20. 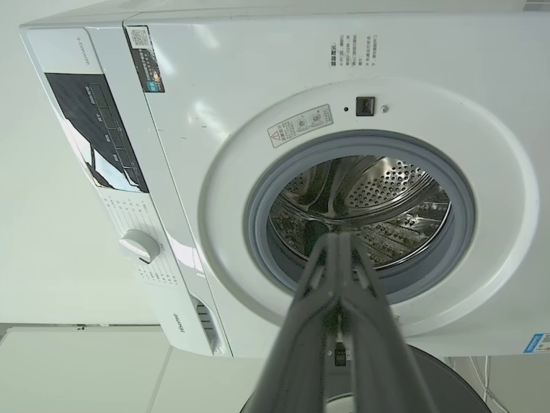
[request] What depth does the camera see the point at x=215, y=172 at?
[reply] 44.6 cm
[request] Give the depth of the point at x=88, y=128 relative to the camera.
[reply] 44.2 cm
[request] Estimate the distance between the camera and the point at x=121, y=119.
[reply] 42.4 cm
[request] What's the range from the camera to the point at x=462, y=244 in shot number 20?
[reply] 49.0 cm
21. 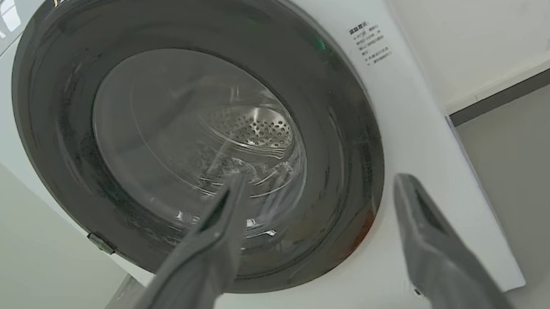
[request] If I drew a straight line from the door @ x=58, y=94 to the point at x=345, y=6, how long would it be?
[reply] 36.9 cm
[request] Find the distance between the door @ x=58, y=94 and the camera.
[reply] 48.6 cm
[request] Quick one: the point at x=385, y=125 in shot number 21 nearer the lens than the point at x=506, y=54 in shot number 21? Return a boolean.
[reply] True
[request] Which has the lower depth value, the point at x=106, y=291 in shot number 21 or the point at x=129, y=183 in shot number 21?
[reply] The point at x=129, y=183 in shot number 21
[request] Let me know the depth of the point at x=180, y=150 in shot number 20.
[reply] 43.2 cm
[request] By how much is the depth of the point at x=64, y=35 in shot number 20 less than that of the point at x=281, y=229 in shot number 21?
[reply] 16.8 cm
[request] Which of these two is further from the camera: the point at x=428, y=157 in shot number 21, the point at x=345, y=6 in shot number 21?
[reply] The point at x=428, y=157 in shot number 21
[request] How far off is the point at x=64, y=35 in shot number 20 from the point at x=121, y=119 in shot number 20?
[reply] 9.0 cm
